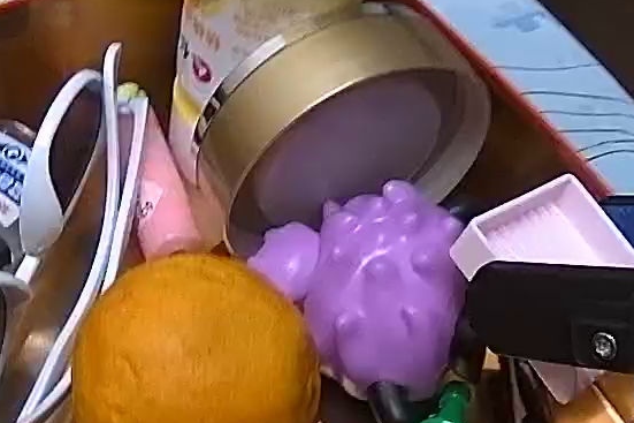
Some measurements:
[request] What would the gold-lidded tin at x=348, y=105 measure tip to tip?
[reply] 0.072m
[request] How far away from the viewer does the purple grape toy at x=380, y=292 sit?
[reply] 0.191m
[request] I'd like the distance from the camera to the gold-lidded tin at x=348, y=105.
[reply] 0.190m
